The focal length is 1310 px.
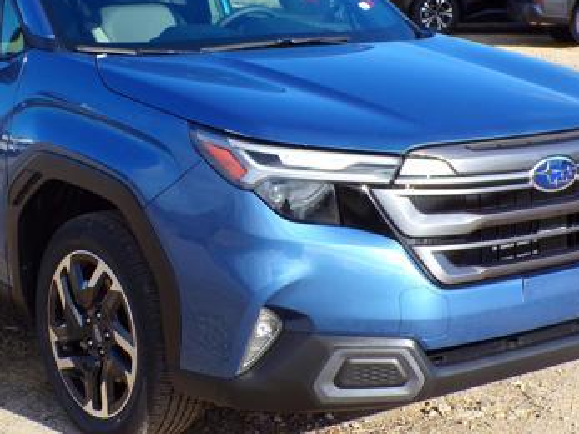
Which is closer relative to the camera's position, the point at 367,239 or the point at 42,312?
the point at 367,239

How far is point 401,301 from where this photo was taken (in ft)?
12.0

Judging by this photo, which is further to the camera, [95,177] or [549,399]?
[549,399]

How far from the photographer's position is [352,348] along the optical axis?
3.69 metres

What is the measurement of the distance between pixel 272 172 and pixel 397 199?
0.36 m

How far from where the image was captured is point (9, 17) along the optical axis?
15.0 ft

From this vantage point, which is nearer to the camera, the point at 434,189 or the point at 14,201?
the point at 434,189

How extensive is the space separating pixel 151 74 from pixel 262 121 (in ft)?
1.80

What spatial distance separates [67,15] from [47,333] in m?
1.10

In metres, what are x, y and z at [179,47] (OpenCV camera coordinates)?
(-0.38, -0.58, 4.49)

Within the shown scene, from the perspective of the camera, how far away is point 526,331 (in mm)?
3928

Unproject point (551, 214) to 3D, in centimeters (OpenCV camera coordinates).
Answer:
(77, -1, 391)

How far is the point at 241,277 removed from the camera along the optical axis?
3640 millimetres

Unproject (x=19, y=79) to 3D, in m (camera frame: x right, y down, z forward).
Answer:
(-0.92, -0.47, 4.39)

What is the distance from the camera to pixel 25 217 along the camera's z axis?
14.7ft

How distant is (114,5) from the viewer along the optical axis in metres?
4.60

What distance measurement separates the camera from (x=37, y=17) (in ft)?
14.6

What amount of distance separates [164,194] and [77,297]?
0.66m

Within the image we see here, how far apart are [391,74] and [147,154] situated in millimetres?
888

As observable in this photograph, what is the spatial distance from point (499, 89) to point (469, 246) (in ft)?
2.13

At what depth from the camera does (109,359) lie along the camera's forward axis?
420 cm
